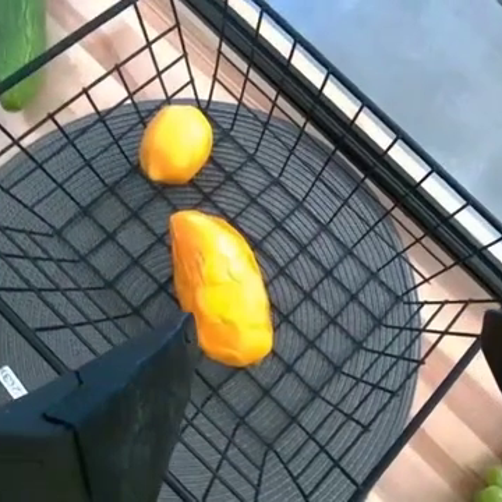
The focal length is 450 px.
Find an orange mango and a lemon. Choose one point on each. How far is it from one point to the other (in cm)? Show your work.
Orange mango: pixel (222, 285), depth ~ 30.1 cm
Lemon: pixel (176, 144), depth ~ 33.7 cm
Difference across the image ~ 11.0 cm
Depth difference = 33.7 - 30.1 = 3.6 cm
Straight-line distance = sqrt(difference across the image**2 + depth difference**2) = sqrt(11.0**2 + 3.6**2) = 11.6 cm
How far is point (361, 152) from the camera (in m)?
0.400
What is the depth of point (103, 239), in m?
0.353
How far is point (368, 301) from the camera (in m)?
0.374
